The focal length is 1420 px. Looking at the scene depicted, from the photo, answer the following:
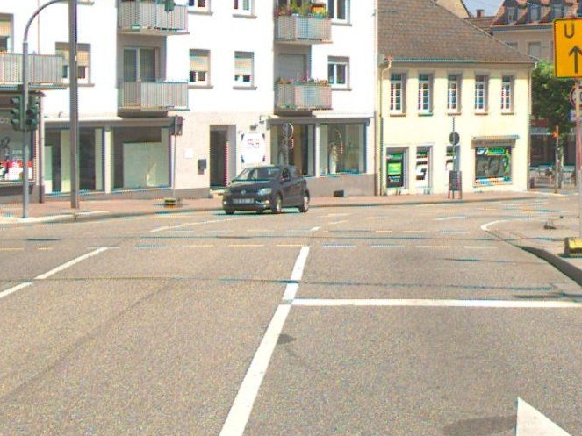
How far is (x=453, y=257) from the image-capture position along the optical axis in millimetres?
19160

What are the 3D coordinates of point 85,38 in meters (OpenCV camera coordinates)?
(-7.30, -6.13, 51.24)

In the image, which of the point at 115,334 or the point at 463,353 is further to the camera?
the point at 115,334

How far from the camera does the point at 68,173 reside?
5220 cm

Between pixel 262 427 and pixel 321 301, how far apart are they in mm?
6472

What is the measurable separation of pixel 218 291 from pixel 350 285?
151 cm

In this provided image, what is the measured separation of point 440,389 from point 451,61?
201 feet

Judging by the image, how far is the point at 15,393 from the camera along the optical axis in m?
8.87

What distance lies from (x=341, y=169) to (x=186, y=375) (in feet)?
189

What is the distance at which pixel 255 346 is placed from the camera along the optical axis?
10.9m

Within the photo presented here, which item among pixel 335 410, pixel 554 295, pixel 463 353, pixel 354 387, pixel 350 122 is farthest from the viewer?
pixel 350 122

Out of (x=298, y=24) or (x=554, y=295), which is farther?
(x=298, y=24)

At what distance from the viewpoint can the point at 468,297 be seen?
14407 millimetres

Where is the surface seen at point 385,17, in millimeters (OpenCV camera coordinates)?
(4724, -9549, 70300)

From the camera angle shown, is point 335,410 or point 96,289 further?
point 96,289

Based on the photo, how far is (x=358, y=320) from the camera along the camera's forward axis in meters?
12.7

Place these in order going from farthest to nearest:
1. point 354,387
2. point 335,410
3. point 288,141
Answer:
1. point 288,141
2. point 354,387
3. point 335,410

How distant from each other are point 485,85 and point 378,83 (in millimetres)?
8854

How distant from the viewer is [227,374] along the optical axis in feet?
31.3

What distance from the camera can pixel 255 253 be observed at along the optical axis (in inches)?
780

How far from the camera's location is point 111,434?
298 inches

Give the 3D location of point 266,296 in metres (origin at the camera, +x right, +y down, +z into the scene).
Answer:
(-0.24, 0.76, 14.70)

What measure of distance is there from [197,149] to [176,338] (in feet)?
148
